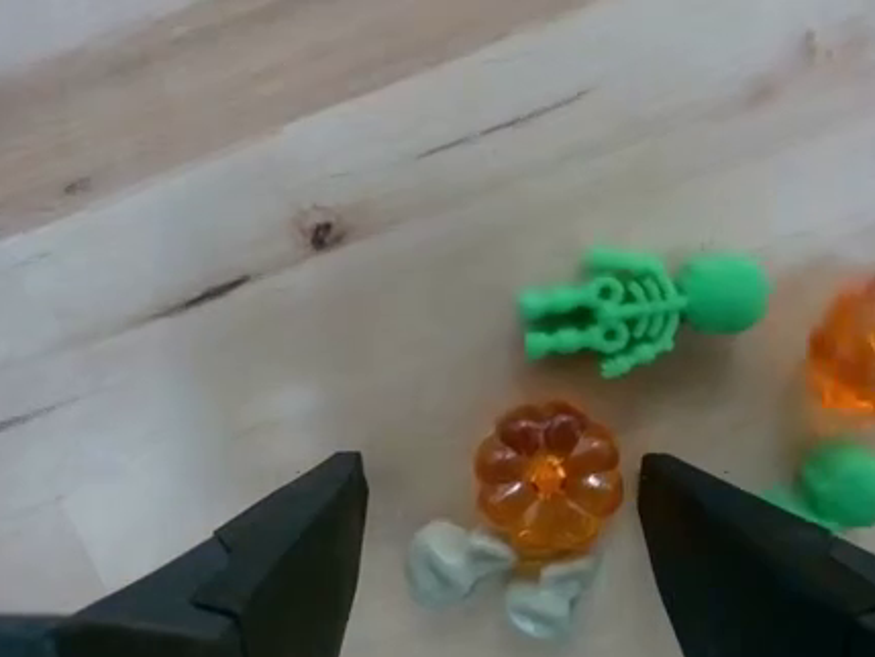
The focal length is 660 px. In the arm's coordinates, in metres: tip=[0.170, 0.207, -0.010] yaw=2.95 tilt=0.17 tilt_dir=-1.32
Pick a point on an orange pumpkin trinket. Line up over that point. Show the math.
Orange pumpkin trinket: pixel (547, 478)
Spot straight below the gripper: (511, 487)
Error right in the image ≈ 0.006 m
Error up in the image ≈ 0.003 m
Image right, in the arm's axes = (cos(yaw), sin(yaw)) = (cos(2.95), sin(2.95)) = (-0.982, 0.190)
Image up, in the arm's axes = (-sin(yaw), cos(yaw)) = (-0.190, -0.982)
Move = error right × image right + error up × image up = 0.006 × (-0.982, 0.190) + 0.003 × (-0.190, -0.982) = (-0.006, -0.002) m
New position = tip + move = (0.170, 0.207) + (-0.006, -0.002) = (0.164, 0.205) m
Distance to move = √((-0.006)² + (-0.002)²) = 0.006 m
Lined up to begin with (within 0.02 m)? 0.006 < 0.02, so yes
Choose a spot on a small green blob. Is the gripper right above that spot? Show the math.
Small green blob: pixel (851, 484)
Spot straight below the gripper: (511, 487)
Error right in the image ≈ 0.052 m
Error up in the image ≈ 0.004 m
Image right, in the arm's axes = (cos(yaw), sin(yaw)) = (cos(2.95), sin(2.95)) = (-0.982, 0.190)
Image up, in the arm's axes = (-sin(yaw), cos(yaw)) = (-0.190, -0.982)
Move = error right × image right + error up × image up = 0.052 × (-0.982, 0.190) + 0.004 × (-0.190, -0.982) = (-0.052, 0.006) m
New position = tip + move = (0.170, 0.207) + (-0.052, 0.006) = (0.118, 0.213) m
Distance to move = √((-0.052)² + 0.006²) = 0.052 m
Lined up (within 0.02 m)? 0.052 ≥ 0.02, so no
